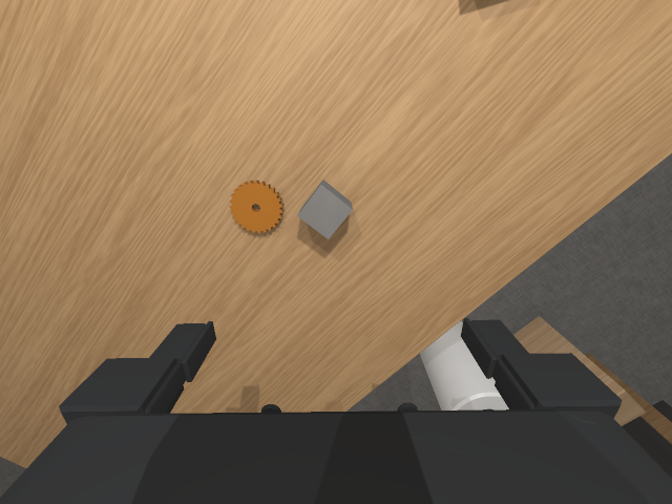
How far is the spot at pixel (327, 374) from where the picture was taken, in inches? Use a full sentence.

The z-distance from the camera to the spot at pixel (327, 374) is 14.0 in.

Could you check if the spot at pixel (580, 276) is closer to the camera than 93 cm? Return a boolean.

False

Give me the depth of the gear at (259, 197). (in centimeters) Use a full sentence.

The gear at (259, 197) is at a depth of 27.0 cm.

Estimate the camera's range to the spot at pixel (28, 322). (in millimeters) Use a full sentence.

Along the camera's viewing axis, the spot at pixel (28, 322) is 332 mm out.

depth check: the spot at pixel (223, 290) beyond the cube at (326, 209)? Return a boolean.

True

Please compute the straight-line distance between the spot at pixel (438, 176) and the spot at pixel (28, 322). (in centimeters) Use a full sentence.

The segment joining the spot at pixel (438, 176) and the spot at pixel (28, 322) has a length of 47.8 cm.

